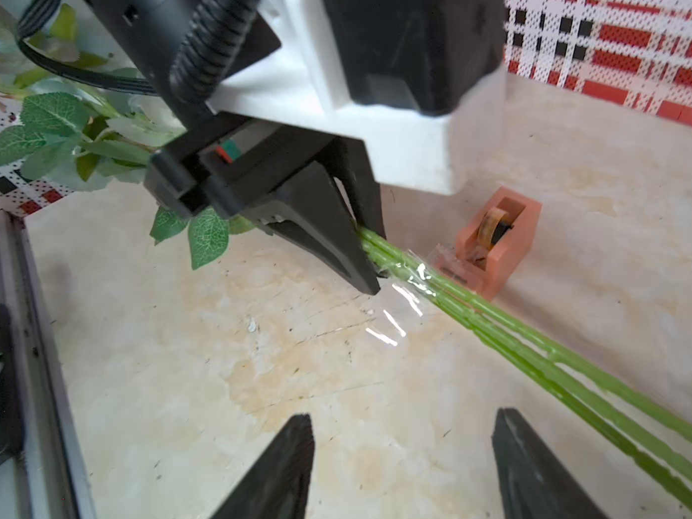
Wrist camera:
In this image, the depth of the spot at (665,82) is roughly 15.7 inches.
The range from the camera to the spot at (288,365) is 12.7 inches.
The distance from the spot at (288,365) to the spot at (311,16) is 11.4 inches.
